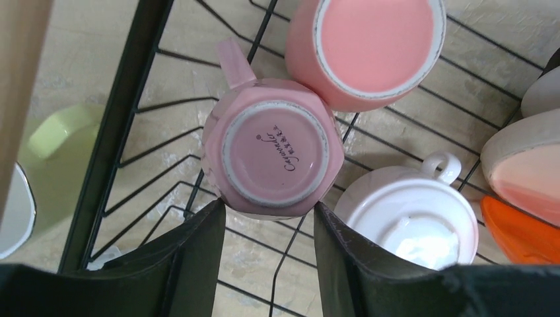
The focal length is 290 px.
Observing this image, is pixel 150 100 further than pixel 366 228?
Yes

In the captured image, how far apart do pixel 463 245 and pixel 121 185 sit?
0.299 meters

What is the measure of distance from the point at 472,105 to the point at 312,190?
0.204 meters

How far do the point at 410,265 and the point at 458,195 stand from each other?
0.166 meters

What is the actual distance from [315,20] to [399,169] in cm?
15.3

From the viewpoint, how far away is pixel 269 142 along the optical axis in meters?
0.126

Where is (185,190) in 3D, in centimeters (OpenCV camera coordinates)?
(-9.4, 3.0, 27.3)

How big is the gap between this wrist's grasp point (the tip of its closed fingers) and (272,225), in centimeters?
13.9

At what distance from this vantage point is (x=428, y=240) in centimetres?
20.2

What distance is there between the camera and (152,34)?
4.21 inches

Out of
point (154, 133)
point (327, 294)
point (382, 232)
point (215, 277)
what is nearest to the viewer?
point (327, 294)

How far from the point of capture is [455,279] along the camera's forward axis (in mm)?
33

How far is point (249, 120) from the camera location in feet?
0.408

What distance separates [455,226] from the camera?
8.00 inches

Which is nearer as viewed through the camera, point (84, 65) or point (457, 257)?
point (457, 257)

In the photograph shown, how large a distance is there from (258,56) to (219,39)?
0.037 metres

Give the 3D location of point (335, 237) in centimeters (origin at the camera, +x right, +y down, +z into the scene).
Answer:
(1.7, 2.6, 9.4)

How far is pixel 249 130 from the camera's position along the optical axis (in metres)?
0.125

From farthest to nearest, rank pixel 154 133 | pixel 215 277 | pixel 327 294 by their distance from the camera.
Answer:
pixel 154 133 → pixel 215 277 → pixel 327 294

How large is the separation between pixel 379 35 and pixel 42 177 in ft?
0.657

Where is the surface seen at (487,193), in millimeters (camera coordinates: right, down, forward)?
(183, 30, 253)

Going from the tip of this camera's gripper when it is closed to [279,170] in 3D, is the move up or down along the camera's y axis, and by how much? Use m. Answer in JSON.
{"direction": "up", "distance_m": 0.020}

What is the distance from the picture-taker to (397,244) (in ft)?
0.667

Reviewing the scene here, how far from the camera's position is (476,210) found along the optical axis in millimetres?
264

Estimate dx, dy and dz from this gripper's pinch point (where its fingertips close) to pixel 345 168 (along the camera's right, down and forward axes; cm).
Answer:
(6.4, -1.7, 11.1)

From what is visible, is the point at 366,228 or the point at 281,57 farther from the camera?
the point at 281,57

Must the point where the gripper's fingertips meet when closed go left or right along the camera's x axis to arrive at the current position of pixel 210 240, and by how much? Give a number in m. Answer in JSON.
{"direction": "left", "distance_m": 0.021}
